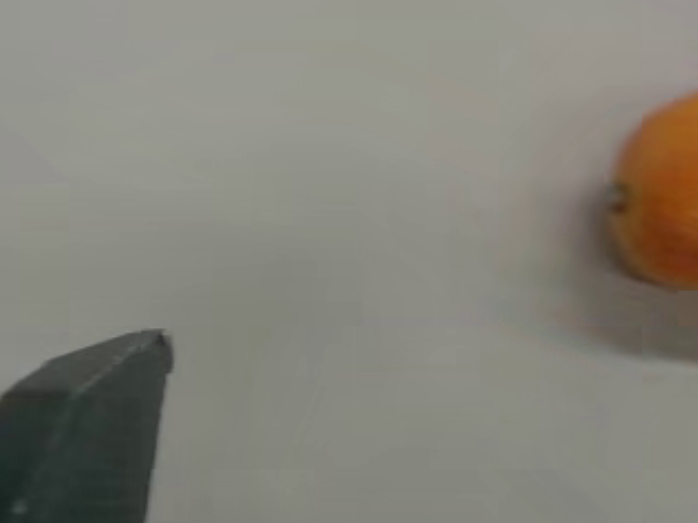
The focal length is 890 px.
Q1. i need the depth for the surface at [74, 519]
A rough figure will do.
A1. Around 7 centimetres.

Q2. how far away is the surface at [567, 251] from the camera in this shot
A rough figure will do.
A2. Around 20 centimetres.

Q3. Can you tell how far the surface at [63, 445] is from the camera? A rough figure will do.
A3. Around 7 centimetres.

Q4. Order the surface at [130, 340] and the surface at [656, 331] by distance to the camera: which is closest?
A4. The surface at [130, 340].

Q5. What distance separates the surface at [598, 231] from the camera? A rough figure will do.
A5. Around 20 centimetres.

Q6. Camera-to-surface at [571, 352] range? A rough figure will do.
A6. Around 18 centimetres.

